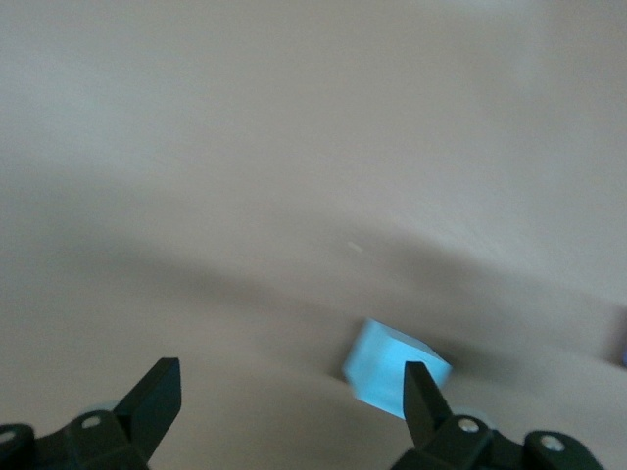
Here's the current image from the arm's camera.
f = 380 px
### Depth estimate for the point at (5, 260), please. (in mm) Number only.
328

### How far away from the viewer does the point at (128, 117) sit (mm)? Number only.
332

### Compute the depth of the point at (572, 307) in camera coordinates. (in mm) Number only.
382

